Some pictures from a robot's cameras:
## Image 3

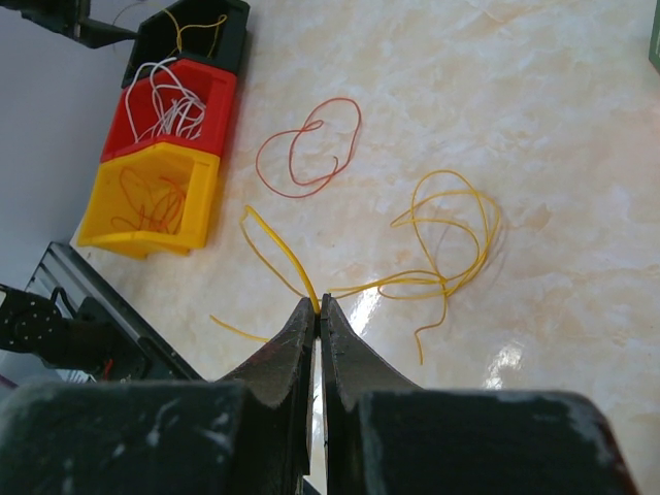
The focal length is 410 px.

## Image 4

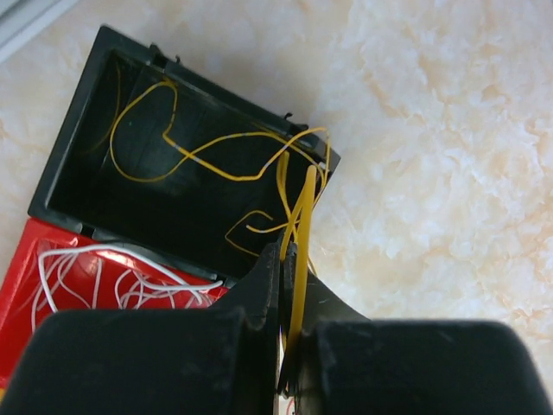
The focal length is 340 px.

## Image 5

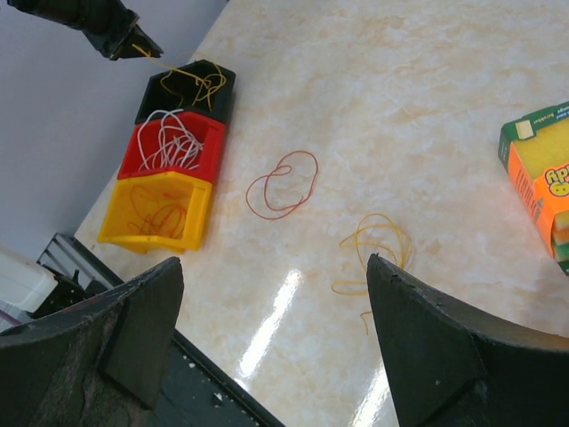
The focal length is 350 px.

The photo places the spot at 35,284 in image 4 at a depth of 23.0 cm.
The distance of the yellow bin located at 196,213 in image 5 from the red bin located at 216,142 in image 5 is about 13.9 cm.
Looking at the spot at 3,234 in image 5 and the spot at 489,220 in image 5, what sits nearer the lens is the spot at 489,220 in image 5.
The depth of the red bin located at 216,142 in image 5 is 62.1 cm.
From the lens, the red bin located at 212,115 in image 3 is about 50.7 cm away.
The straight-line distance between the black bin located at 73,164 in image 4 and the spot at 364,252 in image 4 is 25.9 cm.
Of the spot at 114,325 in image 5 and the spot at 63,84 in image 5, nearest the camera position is the spot at 114,325 in image 5.
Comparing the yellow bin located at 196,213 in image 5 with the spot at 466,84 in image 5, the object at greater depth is the yellow bin located at 196,213 in image 5.
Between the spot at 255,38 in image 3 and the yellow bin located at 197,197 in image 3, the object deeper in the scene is the spot at 255,38 in image 3.
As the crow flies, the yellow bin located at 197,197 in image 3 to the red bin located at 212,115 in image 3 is 11.3 cm.
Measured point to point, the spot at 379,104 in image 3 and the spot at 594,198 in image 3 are 22.5 cm apart.
